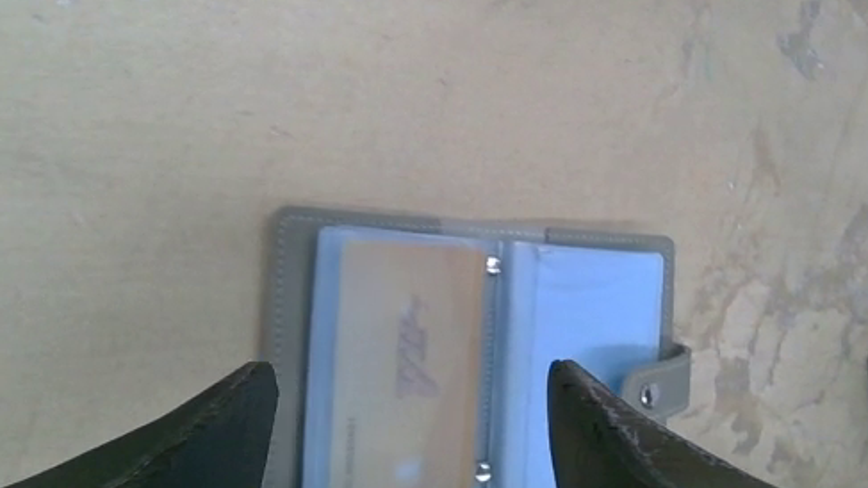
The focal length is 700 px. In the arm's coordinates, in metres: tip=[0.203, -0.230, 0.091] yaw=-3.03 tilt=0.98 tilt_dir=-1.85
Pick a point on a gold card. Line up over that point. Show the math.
Gold card: pixel (409, 333)
Where the gripper would land: (301, 351)
Gap right in the picture ≈ 0.035 m
Gap up in the picture ≈ 0.004 m
Picture right, in the arm's axes = (cos(yaw), sin(yaw)) = (cos(-3.03), sin(-3.03)) = (-0.994, -0.111)
Picture up, in the arm's axes = (-sin(yaw), cos(yaw)) = (0.111, -0.994)
Move = gap right × picture right + gap up × picture up = 0.035 × (-0.994, -0.111) + 0.004 × (0.111, -0.994) = (-0.034, -0.008) m
New position = tip + move = (0.203, -0.230) + (-0.034, -0.008) = (0.169, -0.238) m
Distance to move = √((-0.034)² + (-0.008)²) = 0.035 m
Lined up before moving (within 0.02 m)? 0.035 ≥ 0.02, so no
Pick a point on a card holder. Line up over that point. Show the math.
Card holder: pixel (337, 303)
Where the gripper would land: (301, 351)
Gap right in the picture ≈ 0.010 m
Gap up in the picture ≈ 0.014 m
Picture right, in the arm's axes = (cos(yaw), sin(yaw)) = (cos(-3.03), sin(-3.03)) = (-0.994, -0.111)
Picture up, in the arm's axes = (-sin(yaw), cos(yaw)) = (0.111, -0.994)
Move = gap right × picture right + gap up × picture up = 0.010 × (-0.994, -0.111) + 0.014 × (0.111, -0.994) = (-0.008, -0.015) m
New position = tip + move = (0.203, -0.230) + (-0.008, -0.015) = (0.195, -0.245) m
Distance to move = √((-0.008)² + (-0.015)²) = 0.017 m
Lined up before moving (within 0.02 m)? 0.017 < 0.02, so yes
